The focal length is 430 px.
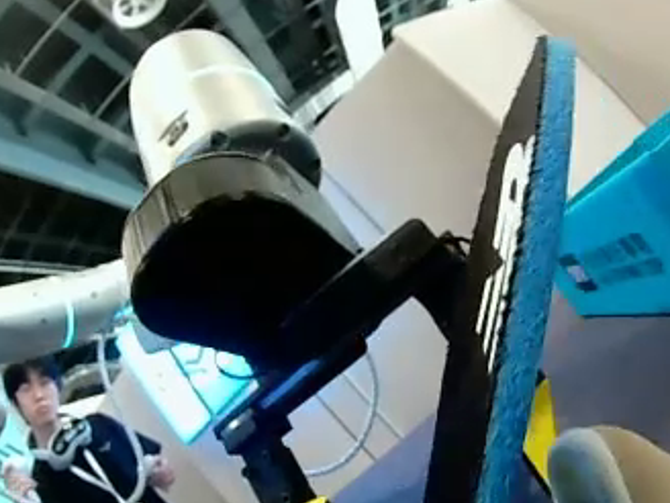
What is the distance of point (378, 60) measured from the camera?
175.9 centimetres

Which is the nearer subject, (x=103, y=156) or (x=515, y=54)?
(x=515, y=54)

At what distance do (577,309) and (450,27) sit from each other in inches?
62.96

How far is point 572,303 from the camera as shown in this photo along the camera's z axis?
0.536m

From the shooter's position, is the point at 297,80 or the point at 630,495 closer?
the point at 630,495

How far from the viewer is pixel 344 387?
1.989 metres

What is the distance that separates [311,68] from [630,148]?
21.186 ft

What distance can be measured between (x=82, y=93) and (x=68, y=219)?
71.95 inches

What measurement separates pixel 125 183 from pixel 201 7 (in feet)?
8.350

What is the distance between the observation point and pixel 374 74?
5.867 feet

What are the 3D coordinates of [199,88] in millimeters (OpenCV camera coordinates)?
(-80, -97, 231)

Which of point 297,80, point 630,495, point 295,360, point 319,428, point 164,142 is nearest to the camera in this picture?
point 630,495

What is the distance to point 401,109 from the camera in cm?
175.8

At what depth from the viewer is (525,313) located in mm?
66

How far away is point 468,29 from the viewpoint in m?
1.705

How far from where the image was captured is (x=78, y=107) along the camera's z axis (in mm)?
4332

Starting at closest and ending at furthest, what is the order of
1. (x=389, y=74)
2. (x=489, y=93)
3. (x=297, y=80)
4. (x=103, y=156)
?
(x=489, y=93) < (x=389, y=74) < (x=103, y=156) < (x=297, y=80)

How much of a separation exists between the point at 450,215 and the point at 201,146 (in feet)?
5.405

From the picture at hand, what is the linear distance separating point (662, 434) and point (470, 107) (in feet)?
5.191

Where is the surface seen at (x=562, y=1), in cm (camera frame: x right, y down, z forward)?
(100.9, -129.8, 163.5)

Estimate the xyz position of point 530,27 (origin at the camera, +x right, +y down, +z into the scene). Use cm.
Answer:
(88.1, -116.0, 176.9)

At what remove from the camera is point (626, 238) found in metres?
0.322

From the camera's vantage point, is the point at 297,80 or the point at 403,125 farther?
the point at 297,80
